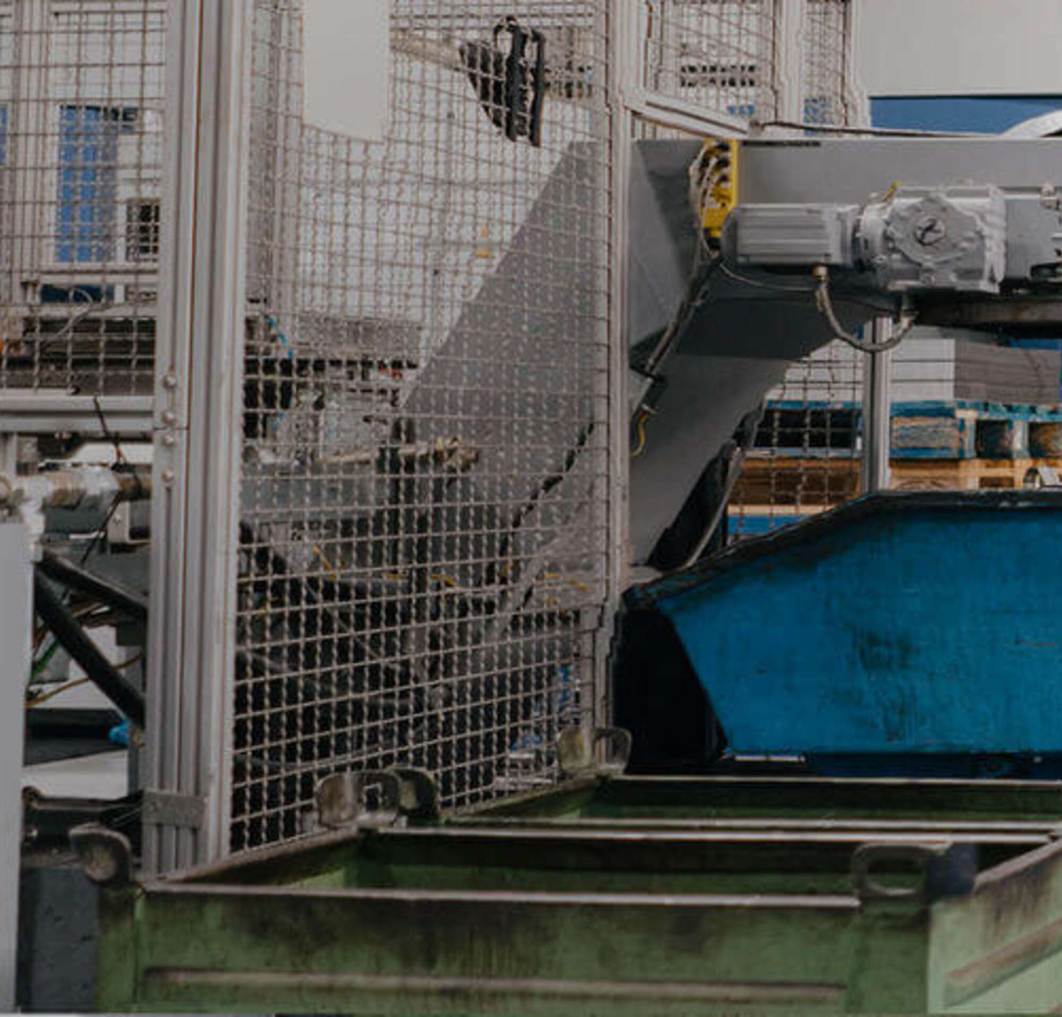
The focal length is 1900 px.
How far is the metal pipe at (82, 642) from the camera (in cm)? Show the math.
Endpoints: (33, 587), (145, 723)
Real size ≈ 30.3 cm
Apparent size = √((145 - 33)² + (723 - 587)²) = 176 px
Distance from the camera = focal length · real size / apparent size = 1900 · 30.3 / 176 = 327.1 cm
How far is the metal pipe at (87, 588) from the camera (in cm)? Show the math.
Endpoints: (39, 560), (147, 616)
Real size ≈ 21.3 cm
Apparent size = √((147 - 39)² + (616 - 560)²) = 122 px
Distance from the camera = focal length · real size / apparent size = 1900 · 21.3 / 122 = 331.7 cm
